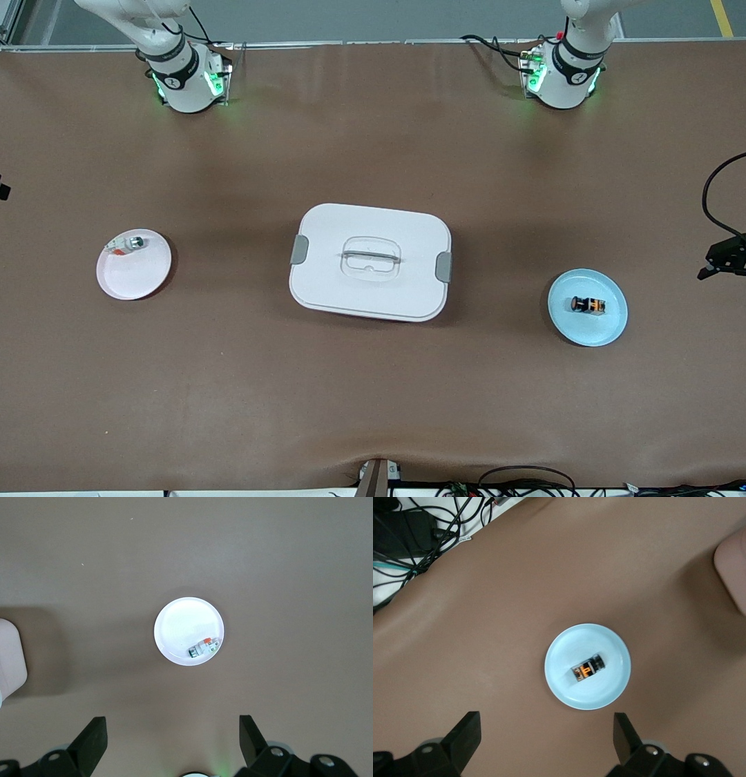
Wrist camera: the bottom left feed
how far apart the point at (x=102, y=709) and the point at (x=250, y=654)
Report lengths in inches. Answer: 17.9 in
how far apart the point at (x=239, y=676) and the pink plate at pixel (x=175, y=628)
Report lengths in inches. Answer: 9.0 in
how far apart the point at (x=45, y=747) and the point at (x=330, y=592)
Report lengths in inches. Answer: 36.8 in
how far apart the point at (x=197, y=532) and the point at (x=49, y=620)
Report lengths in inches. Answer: 17.6 in
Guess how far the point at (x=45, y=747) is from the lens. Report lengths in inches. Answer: 26.6 in
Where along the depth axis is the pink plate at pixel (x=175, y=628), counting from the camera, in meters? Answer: 0.603 m
